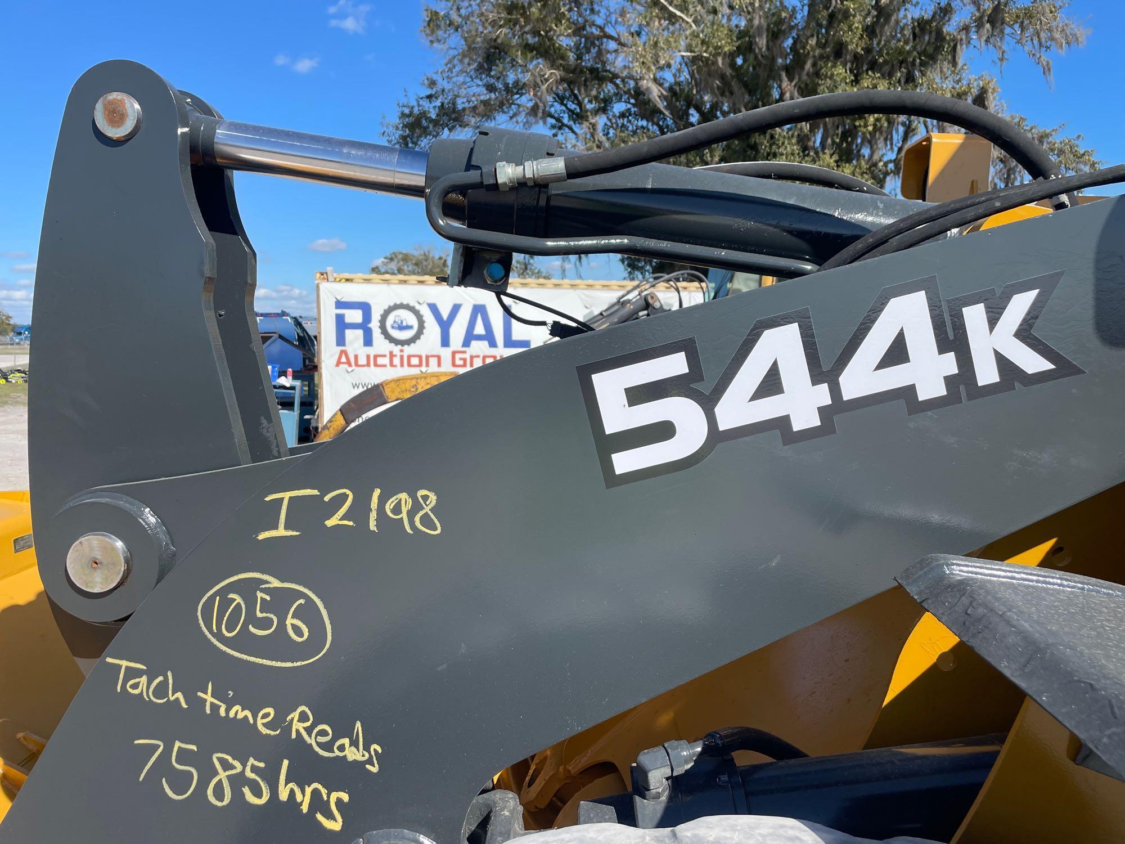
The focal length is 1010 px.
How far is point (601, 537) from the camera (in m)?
1.439
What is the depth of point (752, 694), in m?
2.106
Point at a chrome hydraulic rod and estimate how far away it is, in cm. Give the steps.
Position in the image: (308, 157)
Endpoints: (191, 137), (423, 175)
Span in pixels = √((423 − 191)² + (175 − 137)²) = 235 px
Real span ≈ 39.3 cm
Depth = focal length × real span ÷ span in pixels = 1010 × 39.3 ÷ 235 = 168.9 cm
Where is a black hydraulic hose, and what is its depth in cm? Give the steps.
Position in the image: (824, 110)
Endpoints: (565, 161), (1030, 137)
Span in pixels = √((1030 − 565)² + (161 − 137)²) = 466 px
Real span ≈ 74.1 cm
Depth = focal length × real span ÷ span in pixels = 1010 × 74.1 ÷ 466 = 160.6 cm
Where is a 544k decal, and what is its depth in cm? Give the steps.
Position in the image: (808, 390)
Endpoints: (592, 424), (1034, 323)
Span in pixels = √((1034 − 592)² + (424 − 323)²) = 453 px
Real span ≈ 63.1 cm
Depth = focal length × real span ÷ span in pixels = 1010 × 63.1 ÷ 453 = 140.7 cm
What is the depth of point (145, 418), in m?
1.642
